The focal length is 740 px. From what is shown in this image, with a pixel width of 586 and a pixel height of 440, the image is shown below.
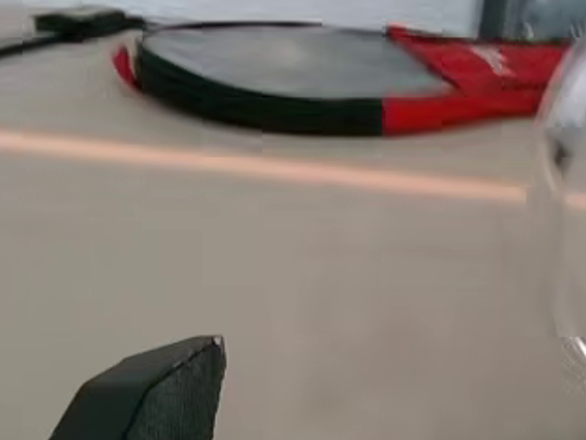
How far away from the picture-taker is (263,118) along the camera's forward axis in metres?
0.340

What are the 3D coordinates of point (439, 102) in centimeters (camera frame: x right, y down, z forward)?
(7.0, -5.6, 35.5)

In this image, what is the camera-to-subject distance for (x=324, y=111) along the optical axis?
339 millimetres

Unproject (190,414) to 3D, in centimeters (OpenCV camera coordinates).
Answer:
(-1.2, 2.3, 8.8)

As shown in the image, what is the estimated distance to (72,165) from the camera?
0.970 feet

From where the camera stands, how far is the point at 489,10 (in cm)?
77.1

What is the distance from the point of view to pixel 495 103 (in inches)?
14.71

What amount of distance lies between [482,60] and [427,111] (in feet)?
0.269

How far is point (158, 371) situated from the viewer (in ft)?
0.274

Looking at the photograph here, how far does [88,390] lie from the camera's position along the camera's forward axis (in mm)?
79

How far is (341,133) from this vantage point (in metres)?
0.342

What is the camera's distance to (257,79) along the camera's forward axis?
36.1cm

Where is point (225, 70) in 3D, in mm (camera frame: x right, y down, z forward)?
(-31, -71, 372)

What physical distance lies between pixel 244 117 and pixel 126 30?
238 mm
